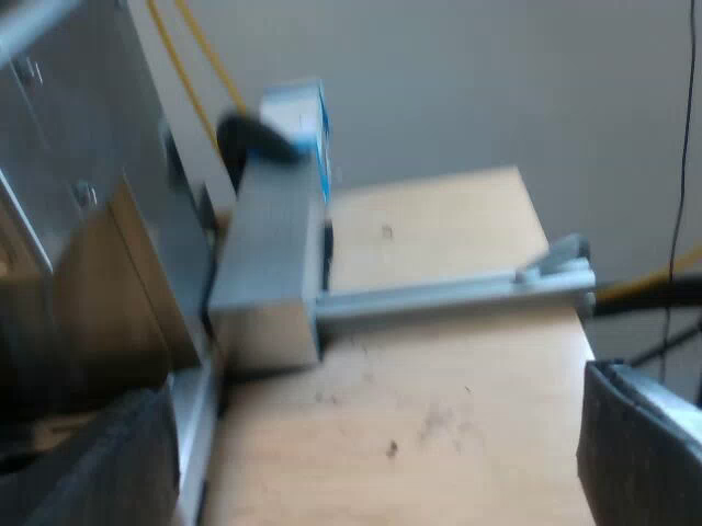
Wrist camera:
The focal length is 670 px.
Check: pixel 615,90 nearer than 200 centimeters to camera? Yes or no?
Yes

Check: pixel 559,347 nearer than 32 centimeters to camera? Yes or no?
No

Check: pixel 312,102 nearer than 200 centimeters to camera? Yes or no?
Yes

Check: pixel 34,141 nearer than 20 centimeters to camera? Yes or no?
No

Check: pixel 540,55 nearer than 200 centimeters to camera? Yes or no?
Yes

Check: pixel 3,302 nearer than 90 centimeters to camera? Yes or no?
Yes

